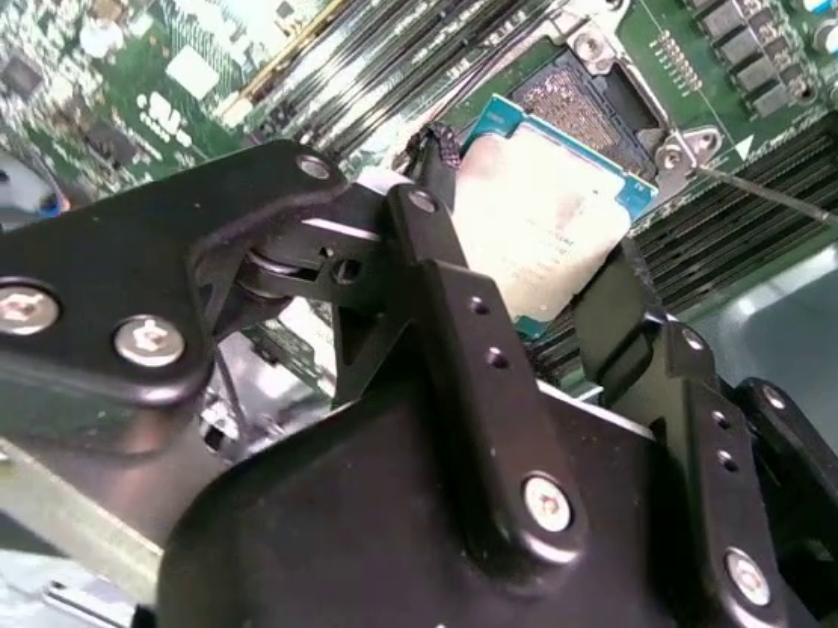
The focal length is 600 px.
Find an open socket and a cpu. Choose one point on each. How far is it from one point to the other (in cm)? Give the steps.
Open socket: at (592, 91), depth ≈ 18.7 cm
Cpu: at (547, 224), depth ≈ 14.6 cm
Offset across the image ≈ 4.8 cm
Depth offset = 18.7 - 14.6 = 4.1 cm
Straight-line distance = √(offset across the image² + depth offset²) = √(4.8² + 4.1²) = 6.3 cm
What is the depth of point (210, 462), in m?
0.066
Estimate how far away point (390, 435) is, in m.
0.071
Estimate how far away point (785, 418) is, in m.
0.114
